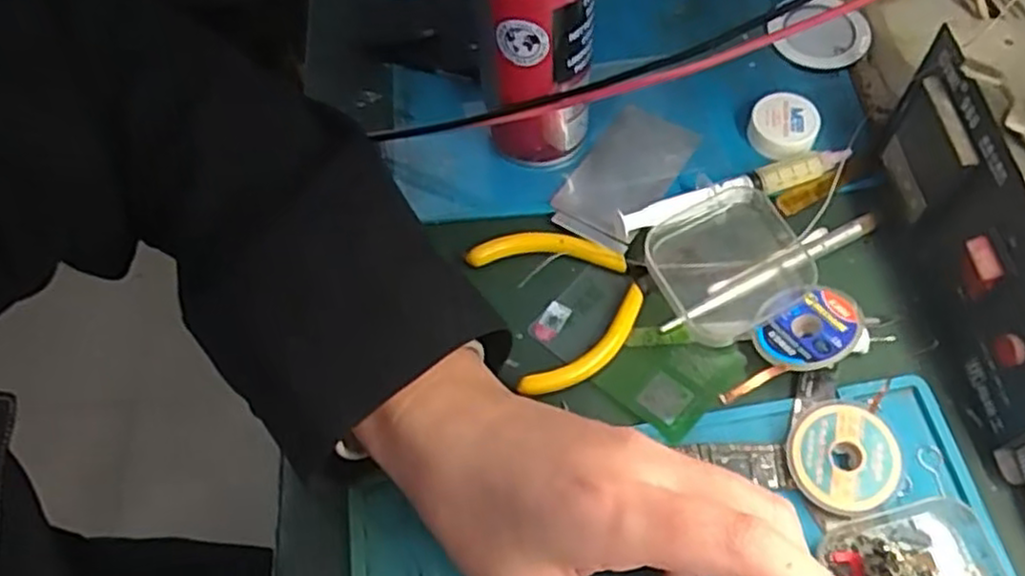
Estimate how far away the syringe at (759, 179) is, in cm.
35.0
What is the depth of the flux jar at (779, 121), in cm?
36.9
